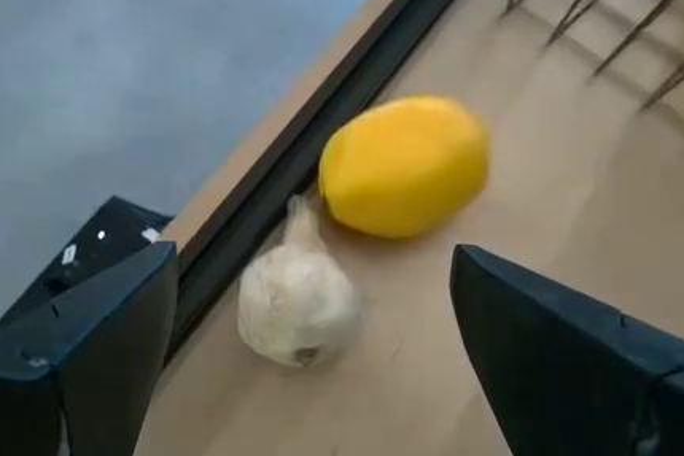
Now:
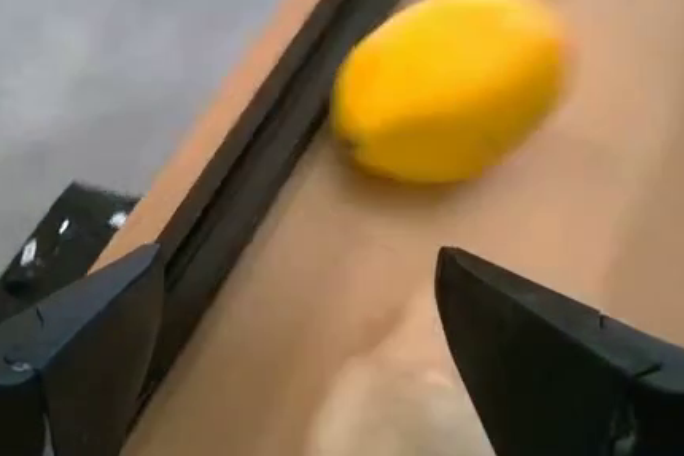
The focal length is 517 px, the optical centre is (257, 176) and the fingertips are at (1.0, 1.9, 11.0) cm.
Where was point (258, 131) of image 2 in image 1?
[261, 181]
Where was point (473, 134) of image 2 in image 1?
[413, 205]
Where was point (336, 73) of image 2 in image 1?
[324, 147]
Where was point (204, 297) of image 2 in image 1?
[207, 303]
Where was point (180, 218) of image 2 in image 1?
[199, 236]
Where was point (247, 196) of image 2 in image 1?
[247, 228]
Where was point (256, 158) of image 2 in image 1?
[258, 201]
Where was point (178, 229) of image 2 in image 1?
[196, 247]
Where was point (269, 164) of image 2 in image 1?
[267, 207]
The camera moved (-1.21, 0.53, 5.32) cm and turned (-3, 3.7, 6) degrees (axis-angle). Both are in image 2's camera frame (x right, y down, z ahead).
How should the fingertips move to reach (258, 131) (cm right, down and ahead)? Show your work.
Same point in image 1: (261, 181)
Lens distortion: small
With the camera's turn undone = (261, 181) rotated by (3, -3.7, -6) degrees = (227, 155)
Parallax in x = 227 - 258 = -31 px
Pixels from centre = 227 - 257 = -30 px
Depth = (focal length * move right - pixels from centre * move ahead) / parallax = (517 * (-1.21) - (-30) * 5.32) / (-31) = (-625.57 - (-159.6)) / (-31) = -465.97 / (-31) = 15.0 cm
Right of the camera = (x - centre x) * depth / focal length = (258 - 257) * 15.0 / 517 = 0.0 cm
Down from the camera = (y - centre y) * depth / focal length = (131 - 176) * 15.0 / 517 = -1.3 cm
From the fingertips = (right, down, depth) - fingertips = (0.0, -1.3, 15.0) - (1.0, 1.9, 11.0) = (-1.0, -3.2, 4.0) cm
Between the fingers? no
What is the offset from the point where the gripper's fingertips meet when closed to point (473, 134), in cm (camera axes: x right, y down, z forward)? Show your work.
Same point in image 1: (413, 205)
Lens distortion: small
With the camera's turn undone = (413, 205) rotated by (3, -3.7, -6) degrees = (378, 163)
Parallax in x = 378 - 473 = -95 px
Pixels from centre = 378 - 257 = 121 px
Depth = (focal length * move right - pixels from centre * move ahead) / parallax = (517 * (-1.21) - 121 * 5.32) / (-95) = (-625.57 - 643.72) / (-95) = -1269.29 / (-95) = 13.4 cm
Right of the camera = (x - centre x) * depth / focal length = (473 - 257) * 13.4 / 517 = 5.6 cm
Down from the camera = (y - centre y) * depth / focal length = (134 - 176) * 13.4 / 517 = -1.1 cm
From the fingertips = (right, down, depth) - fingertips = (5.6, -1.1, 13.4) - (1.0, 1.9, 11.0) = (4.6, -3.0, 2.4) cm
Between the fingers? no
